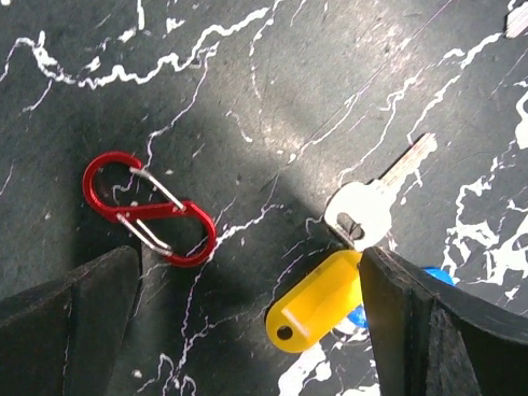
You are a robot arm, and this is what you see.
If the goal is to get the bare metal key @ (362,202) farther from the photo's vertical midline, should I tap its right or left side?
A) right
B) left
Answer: B
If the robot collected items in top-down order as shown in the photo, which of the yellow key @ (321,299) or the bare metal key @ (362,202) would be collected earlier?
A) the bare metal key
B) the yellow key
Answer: A
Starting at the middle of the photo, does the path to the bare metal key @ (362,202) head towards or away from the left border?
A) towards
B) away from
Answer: B
